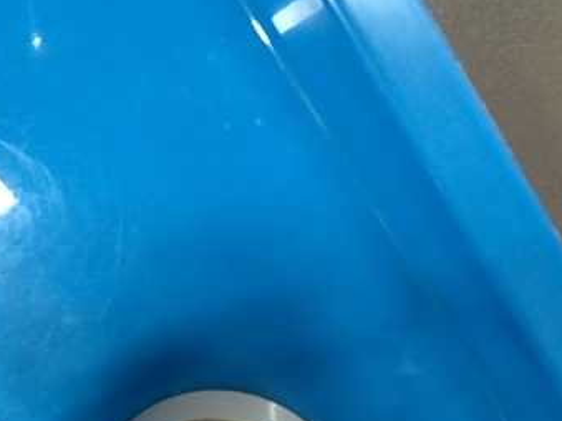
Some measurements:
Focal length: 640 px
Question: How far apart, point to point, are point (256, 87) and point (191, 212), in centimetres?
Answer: 3.2

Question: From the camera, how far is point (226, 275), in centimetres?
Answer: 15.2

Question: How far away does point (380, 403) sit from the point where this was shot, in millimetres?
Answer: 156

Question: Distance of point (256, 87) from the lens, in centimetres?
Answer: 14.4

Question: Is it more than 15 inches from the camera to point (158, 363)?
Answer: No

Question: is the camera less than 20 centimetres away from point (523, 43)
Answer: Yes

